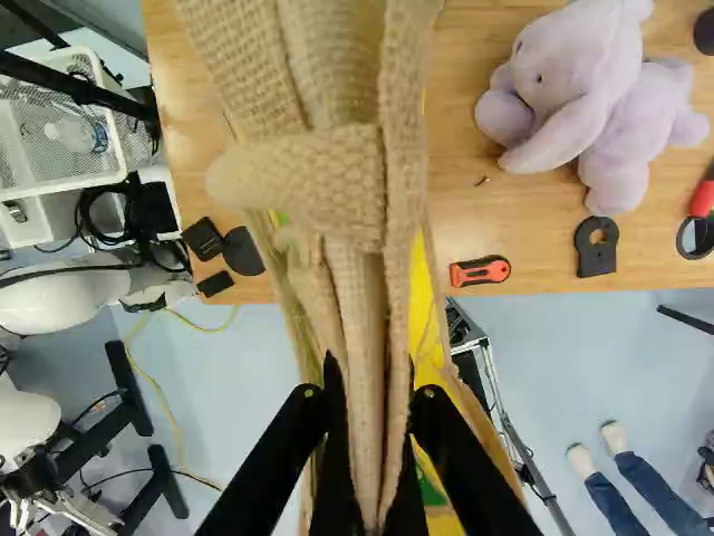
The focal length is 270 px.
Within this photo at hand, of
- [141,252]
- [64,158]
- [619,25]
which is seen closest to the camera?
[619,25]

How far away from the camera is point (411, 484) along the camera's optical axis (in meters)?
0.089

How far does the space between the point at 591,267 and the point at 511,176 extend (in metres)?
0.221

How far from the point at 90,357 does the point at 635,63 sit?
2140 millimetres

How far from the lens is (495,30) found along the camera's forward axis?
1.282 ft

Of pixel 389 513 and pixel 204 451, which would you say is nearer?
pixel 389 513

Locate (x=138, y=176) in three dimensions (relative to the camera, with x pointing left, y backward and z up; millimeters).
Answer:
(548, -636, 246)

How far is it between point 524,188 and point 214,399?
1659 millimetres

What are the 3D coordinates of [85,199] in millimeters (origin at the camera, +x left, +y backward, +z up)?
(658, -609, 187)

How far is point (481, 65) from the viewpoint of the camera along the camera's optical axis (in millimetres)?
404

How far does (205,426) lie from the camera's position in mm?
1474

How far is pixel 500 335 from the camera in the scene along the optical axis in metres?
1.294

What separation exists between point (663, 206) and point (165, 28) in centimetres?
87.4

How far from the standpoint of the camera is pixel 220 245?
47.9 cm

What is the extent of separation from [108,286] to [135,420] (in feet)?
4.337

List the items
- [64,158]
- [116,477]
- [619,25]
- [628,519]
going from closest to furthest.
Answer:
[619,25] < [64,158] < [628,519] < [116,477]

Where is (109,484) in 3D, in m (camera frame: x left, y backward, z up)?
(1.593, -1.590, -1.276)

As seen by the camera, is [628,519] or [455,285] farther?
[628,519]

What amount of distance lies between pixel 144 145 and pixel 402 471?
26.75 inches

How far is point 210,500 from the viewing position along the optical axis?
5.347 feet

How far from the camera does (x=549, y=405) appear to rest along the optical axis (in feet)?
4.567

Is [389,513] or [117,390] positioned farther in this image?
[117,390]

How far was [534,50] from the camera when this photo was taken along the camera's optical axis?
28.8 cm
